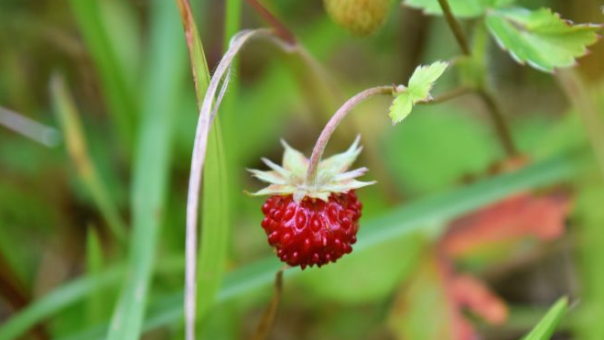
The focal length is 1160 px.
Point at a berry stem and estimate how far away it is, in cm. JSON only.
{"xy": [335, 125], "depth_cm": 14.0}
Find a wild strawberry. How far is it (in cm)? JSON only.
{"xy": [311, 207], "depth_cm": 14.2}
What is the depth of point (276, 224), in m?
0.141
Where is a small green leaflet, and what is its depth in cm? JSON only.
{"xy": [540, 37], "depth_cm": 15.4}
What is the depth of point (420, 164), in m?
0.231
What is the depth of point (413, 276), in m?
0.203
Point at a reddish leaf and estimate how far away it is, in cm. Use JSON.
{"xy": [452, 293], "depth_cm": 19.9}
